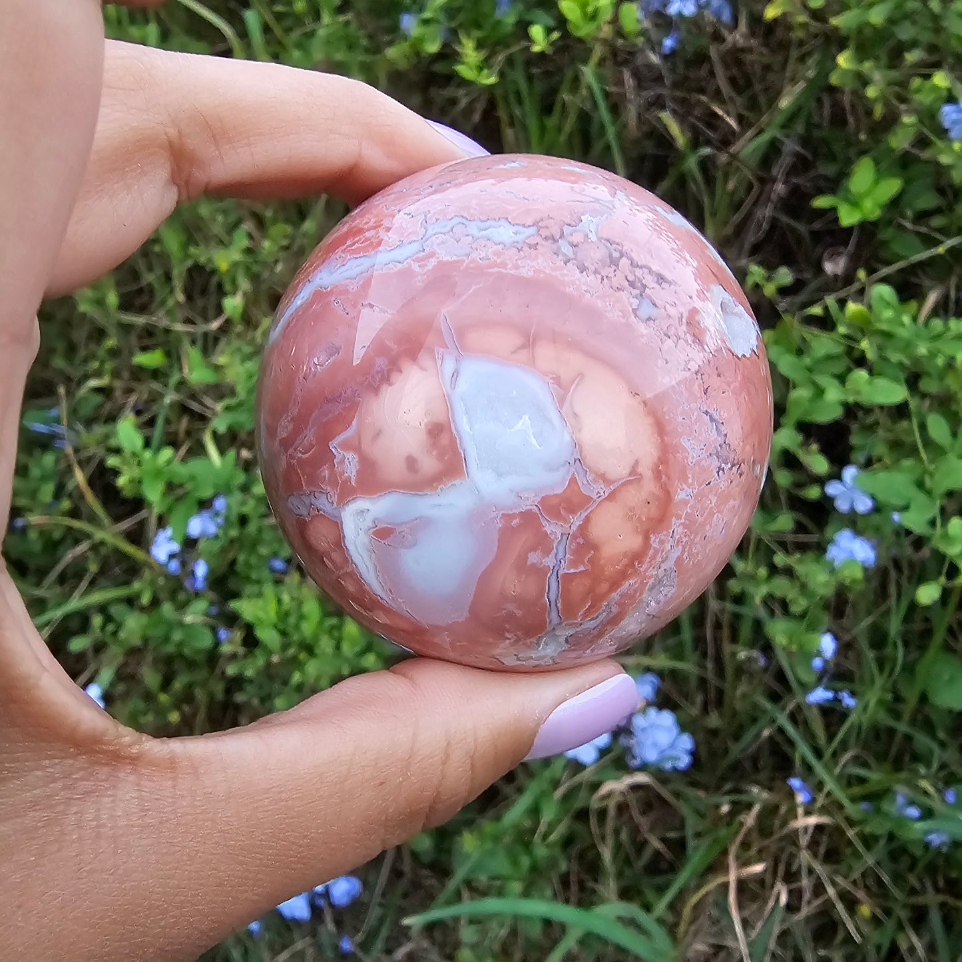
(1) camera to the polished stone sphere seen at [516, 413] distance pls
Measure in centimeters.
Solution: 17.2 cm.
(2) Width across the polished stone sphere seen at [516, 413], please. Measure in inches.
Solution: 2.6 in.
